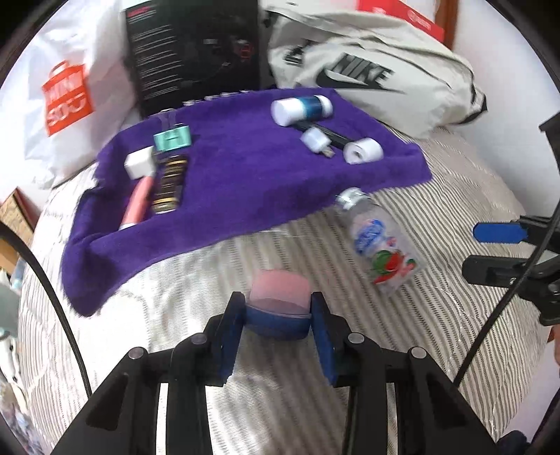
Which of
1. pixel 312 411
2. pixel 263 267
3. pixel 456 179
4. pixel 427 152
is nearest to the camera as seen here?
pixel 312 411

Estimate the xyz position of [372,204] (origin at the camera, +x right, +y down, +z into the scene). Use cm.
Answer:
(7.2, -2.9, 15.1)

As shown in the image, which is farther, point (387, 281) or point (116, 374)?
point (387, 281)

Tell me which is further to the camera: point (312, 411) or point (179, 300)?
point (179, 300)

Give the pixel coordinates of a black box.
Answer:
[196, 53]

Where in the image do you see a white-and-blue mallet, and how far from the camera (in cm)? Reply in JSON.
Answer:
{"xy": [303, 109], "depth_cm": 23.7}

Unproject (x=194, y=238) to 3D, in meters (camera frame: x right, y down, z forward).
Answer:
(-0.061, -0.003, 0.151)

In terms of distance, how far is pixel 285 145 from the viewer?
231 millimetres

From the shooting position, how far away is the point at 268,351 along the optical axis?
0.405ft

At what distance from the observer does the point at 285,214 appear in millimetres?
168

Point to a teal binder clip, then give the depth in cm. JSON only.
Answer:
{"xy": [172, 140], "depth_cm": 22.2}

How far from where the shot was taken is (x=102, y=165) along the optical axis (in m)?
0.173

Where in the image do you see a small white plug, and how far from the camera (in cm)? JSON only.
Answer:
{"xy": [317, 139], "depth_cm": 20.7}

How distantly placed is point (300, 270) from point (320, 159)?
0.130m

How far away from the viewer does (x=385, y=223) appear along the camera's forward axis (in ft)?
0.443

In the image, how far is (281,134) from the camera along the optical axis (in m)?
0.245

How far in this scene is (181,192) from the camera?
0.619 feet

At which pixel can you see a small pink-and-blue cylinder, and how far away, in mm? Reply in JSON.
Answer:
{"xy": [280, 298], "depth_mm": 110}

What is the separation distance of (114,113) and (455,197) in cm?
50.3

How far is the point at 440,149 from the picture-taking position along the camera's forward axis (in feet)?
0.903

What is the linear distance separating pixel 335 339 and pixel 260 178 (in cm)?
16.2

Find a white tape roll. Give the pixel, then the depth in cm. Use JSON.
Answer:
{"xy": [362, 151], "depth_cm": 19.0}

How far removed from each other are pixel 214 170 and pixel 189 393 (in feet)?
0.658
